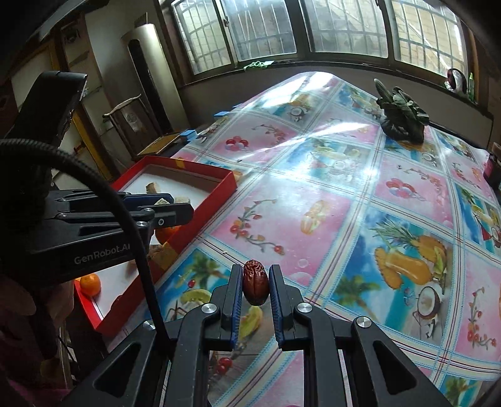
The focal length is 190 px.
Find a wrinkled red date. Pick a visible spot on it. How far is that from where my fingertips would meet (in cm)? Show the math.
Where the fingertips would meet: at (253, 275), depth ~ 12.9 cm
Wrinkled red date: at (255, 286), depth ~ 11.2 cm
Ahead = object depth - fingertip depth = 11.2 - 12.9 = -1.7 cm
Right of the fingertips ~ 0.1 cm
Down from the fingertips ~ 0.2 cm
Straight-line distance = sqrt(ahead**2 + right**2 + down**2) = sqrt((-1.7)**2 + 0.1**2 + 0.2**2) = 1.7 cm
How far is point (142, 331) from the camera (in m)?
0.060
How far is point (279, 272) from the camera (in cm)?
11.0
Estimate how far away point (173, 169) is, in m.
0.343
